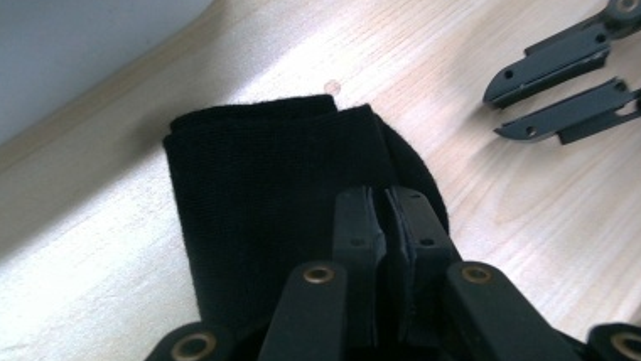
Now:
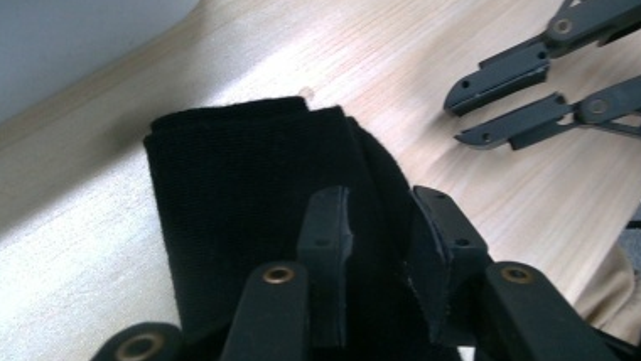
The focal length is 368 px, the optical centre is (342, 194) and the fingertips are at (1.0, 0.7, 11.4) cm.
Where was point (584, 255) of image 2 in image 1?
out of view
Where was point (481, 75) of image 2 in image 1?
[527, 63]
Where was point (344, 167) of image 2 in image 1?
[371, 167]
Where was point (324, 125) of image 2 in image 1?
[353, 125]
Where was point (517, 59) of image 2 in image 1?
[570, 44]
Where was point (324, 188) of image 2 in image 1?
[349, 188]
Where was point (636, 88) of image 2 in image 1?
out of view
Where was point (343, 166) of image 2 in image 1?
[369, 165]
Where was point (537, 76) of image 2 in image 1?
[593, 63]
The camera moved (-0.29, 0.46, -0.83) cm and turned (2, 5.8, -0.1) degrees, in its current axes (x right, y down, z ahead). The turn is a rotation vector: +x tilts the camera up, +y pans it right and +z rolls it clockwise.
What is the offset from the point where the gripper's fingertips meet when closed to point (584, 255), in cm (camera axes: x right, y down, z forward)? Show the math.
In image 1: out of view, so can't triangulate
Depth ≈ 18.0 cm
Right of the camera ≈ 12.0 cm
Down from the camera ≈ 3.0 cm
Offset = (right, down, depth) − fingertips = (12.0, 3.0, 18.0) − (1.0, 0.7, 11.4) = (11.0, 2.3, 6.6) cm
Between the fingers? no
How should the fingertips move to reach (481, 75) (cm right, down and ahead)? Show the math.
In image 1: (527, 63)
Lens distortion: small
Without the rotation = (527, 63) rotated by (-2, -5.8, 0.1) degrees = (481, 83)
Disparity in y = 83 − 75 = 8 px, too small to triangulate
Depth ≈ 13.9 cm
Right of the camera = (x − centre x) × depth / focal length = (481 − 342) × 13.9 / 368 = 5.3 cm
Down from the camera = (y − centre y) × depth / focal length = (75 − 194) × 13.9 / 368 = -4.5 cm
Offset = (right, down, depth) − fingertips = (5.3, -4.5, 13.9) − (1.0, 0.7, 11.4) = (4.3, -5.2, 2.5) cm
Between the fingers? no
